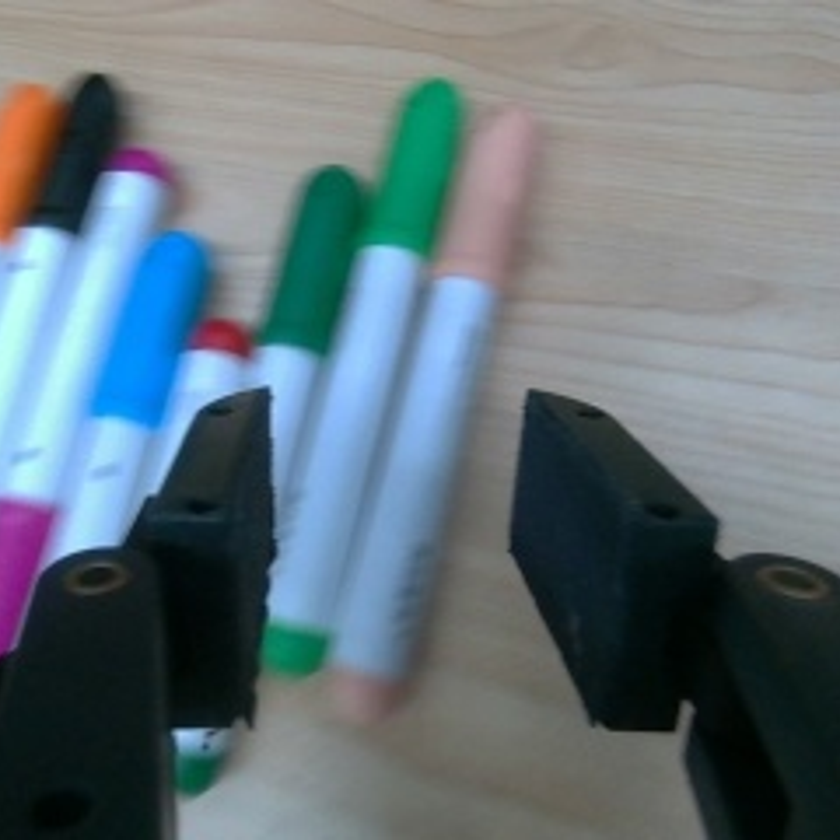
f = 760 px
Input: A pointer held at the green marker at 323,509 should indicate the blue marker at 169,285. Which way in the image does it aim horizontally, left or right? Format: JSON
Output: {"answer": "left"}
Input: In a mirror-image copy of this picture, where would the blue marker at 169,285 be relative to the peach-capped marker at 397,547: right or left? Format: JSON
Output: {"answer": "right"}
